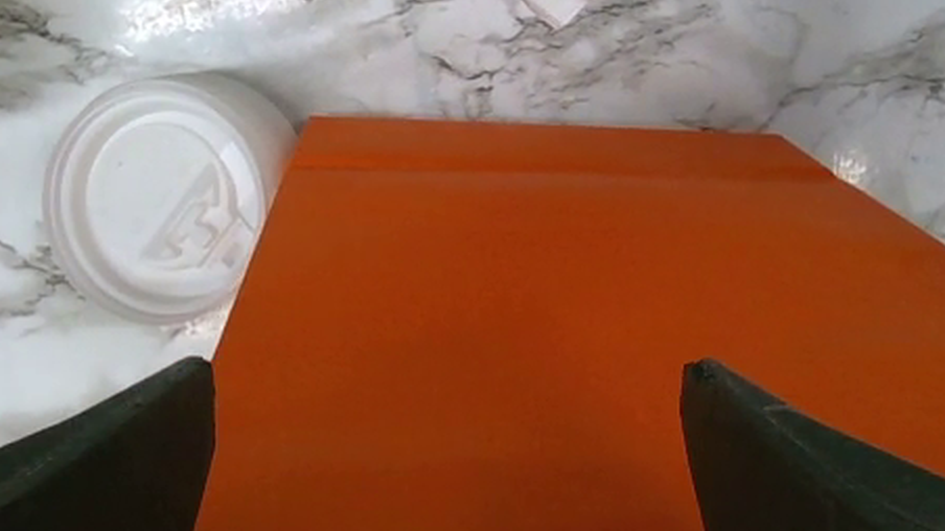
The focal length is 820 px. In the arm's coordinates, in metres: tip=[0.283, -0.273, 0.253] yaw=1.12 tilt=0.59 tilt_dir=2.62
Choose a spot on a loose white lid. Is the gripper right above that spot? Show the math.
Loose white lid: at (155, 193)
Where the gripper would land: (447, 244)
Error right in the image ≈ -0.118 m
Error up in the image ≈ -0.004 m
Image right, in the arm's axes = (cos(yaw), sin(yaw)) = (cos(1.12), sin(1.12)) = (0.436, 0.900)
Image up, in the arm's axes = (-sin(yaw), cos(yaw)) = (-0.900, 0.436)
Move = error right × image right + error up × image up = -0.118 × (0.436, 0.900) + (-0.004) × (-0.900, 0.436) = (-0.048, -0.108) m
Goal = tip + move = (0.283, -0.273) + (-0.048, -0.108) = (0.235, -0.381) m
Distance to move = √((-0.048)² + (-0.108)²) = 0.118 m
Lined up (within 0.02 m)? 0.118 ≥ 0.02, so no
